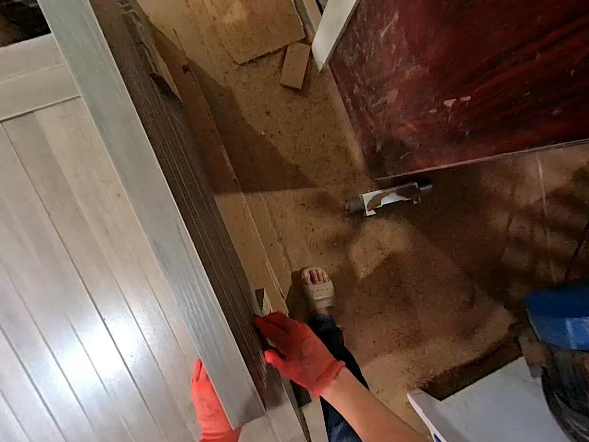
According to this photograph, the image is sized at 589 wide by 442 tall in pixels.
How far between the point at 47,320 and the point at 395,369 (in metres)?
1.081

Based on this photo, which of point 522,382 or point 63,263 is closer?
point 63,263

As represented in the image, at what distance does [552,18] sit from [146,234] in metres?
0.521

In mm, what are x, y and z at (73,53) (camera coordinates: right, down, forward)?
(-226, -171, 271)

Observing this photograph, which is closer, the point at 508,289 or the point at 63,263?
the point at 63,263

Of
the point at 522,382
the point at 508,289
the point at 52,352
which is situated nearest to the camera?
the point at 52,352

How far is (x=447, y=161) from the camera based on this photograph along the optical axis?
52.7 centimetres

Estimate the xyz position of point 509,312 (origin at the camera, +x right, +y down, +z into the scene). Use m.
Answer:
(0.866, 0.368, 1.066)

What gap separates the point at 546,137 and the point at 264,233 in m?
0.723

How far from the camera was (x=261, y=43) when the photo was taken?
847mm

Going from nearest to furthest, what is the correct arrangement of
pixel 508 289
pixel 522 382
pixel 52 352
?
pixel 52 352, pixel 522 382, pixel 508 289

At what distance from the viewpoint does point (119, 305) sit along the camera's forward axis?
44.5 cm

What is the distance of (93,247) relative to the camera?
0.432m

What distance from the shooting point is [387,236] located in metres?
0.976

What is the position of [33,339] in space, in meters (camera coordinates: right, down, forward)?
(-0.428, 0.194, 0.434)

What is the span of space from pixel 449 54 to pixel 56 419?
0.883 m

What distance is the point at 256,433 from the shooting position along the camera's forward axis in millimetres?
502

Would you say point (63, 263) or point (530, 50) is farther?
point (63, 263)

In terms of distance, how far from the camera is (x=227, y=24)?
2.710ft

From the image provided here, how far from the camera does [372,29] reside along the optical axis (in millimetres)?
577

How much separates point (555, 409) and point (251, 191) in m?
1.090

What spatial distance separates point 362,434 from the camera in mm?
382

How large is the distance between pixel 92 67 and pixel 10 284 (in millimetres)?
382
